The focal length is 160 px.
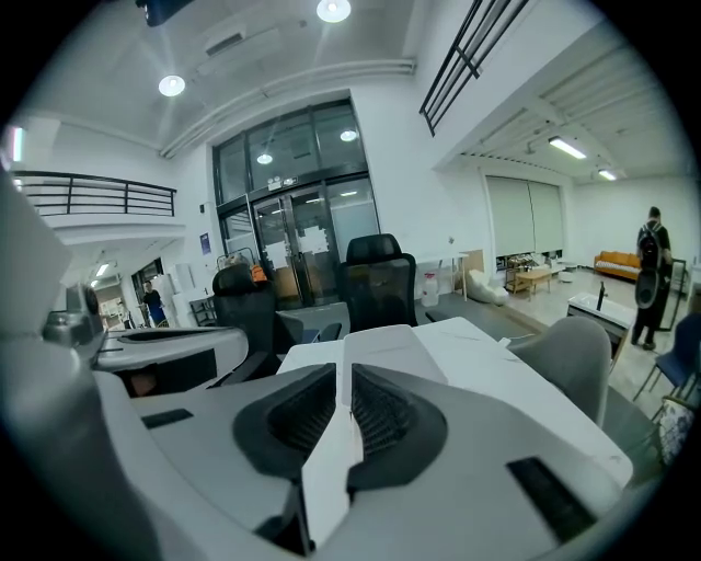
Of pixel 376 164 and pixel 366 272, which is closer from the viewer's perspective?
pixel 366 272

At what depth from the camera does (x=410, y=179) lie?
253.4cm

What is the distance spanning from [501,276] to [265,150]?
5761mm

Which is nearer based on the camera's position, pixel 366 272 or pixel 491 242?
pixel 366 272

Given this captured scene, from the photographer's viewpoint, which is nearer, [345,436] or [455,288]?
[345,436]

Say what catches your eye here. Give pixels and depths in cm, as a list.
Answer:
- pale box (383,343): 39.9 cm

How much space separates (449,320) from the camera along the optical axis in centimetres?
56.4

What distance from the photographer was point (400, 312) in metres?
1.020

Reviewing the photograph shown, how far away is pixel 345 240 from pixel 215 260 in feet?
9.284

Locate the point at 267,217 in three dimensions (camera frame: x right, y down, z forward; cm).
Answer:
(-161.0, -136.1, 303.6)

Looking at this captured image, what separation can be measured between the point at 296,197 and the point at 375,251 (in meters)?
2.691

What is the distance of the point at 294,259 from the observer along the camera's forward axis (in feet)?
10.482

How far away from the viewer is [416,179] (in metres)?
2.524

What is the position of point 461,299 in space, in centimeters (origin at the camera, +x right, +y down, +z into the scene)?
(193.3, 25.6, 246.8)

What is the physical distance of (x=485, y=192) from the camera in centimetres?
246.6

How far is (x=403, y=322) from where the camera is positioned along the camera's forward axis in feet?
3.328

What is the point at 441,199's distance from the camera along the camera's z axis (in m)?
2.576

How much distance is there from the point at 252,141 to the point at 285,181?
1469mm
